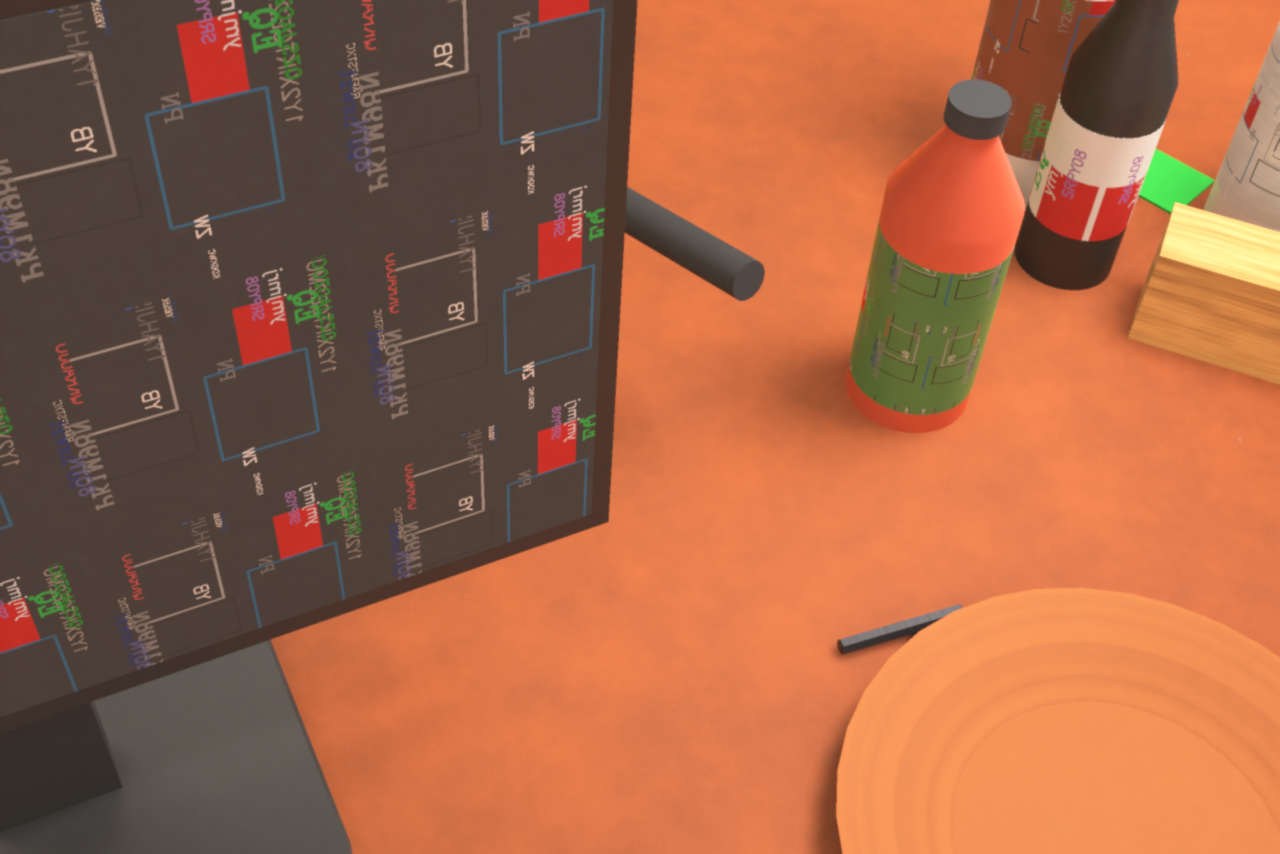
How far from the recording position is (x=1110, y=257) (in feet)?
3.15

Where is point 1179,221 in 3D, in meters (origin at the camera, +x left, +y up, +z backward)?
(-0.309, 0.118, -0.916)

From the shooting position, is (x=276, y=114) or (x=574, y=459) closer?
(x=276, y=114)

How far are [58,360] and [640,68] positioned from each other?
2.155 ft

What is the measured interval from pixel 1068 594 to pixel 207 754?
418 mm

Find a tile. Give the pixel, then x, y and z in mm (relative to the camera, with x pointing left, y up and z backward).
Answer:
(1171, 182), at (-346, 159, -1040)

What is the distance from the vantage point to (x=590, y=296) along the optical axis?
60.2 cm

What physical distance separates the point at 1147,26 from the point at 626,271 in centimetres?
32.2

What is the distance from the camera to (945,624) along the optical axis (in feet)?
2.54

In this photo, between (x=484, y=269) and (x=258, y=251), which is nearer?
(x=258, y=251)

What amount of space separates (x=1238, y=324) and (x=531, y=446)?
466mm

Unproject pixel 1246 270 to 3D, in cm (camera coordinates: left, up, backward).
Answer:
(-33.8, 8.7, -89.1)

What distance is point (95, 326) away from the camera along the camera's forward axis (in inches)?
19.97

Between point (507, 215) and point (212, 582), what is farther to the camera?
point (212, 582)

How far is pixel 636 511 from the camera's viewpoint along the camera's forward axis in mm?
838

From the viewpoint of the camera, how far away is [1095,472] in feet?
2.86

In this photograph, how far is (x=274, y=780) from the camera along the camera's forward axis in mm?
713

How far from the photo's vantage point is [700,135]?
1052 millimetres
